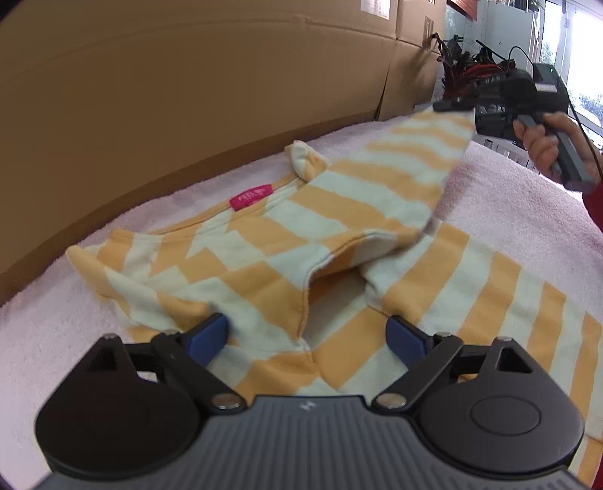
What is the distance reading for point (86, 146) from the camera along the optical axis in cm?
15.7

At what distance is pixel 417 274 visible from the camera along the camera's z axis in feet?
0.562

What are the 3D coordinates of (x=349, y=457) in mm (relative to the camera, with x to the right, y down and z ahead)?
(8, 40, 44)

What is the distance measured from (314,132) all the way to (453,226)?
0.242m

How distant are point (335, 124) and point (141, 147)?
0.283m

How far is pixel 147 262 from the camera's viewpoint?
17.6cm

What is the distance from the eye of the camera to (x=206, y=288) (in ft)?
0.453

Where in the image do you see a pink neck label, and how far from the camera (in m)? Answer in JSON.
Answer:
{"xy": [251, 197], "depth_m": 0.235}

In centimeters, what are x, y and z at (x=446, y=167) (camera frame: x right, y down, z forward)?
(12.3, -7.6, 22.4)

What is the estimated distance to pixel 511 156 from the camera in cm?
45.3

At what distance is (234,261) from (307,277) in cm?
6.5

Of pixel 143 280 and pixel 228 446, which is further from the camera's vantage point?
pixel 143 280

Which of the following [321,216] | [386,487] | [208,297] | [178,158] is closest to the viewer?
[386,487]

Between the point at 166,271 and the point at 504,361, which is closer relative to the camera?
the point at 504,361

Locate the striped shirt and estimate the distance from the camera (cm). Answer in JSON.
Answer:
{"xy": [264, 264], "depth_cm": 14.3}

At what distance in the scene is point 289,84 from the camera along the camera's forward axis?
281 mm

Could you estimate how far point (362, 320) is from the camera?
15.3 centimetres

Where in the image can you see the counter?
(57,328)

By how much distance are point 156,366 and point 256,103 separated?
10.72 inches

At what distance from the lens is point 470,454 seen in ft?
0.128
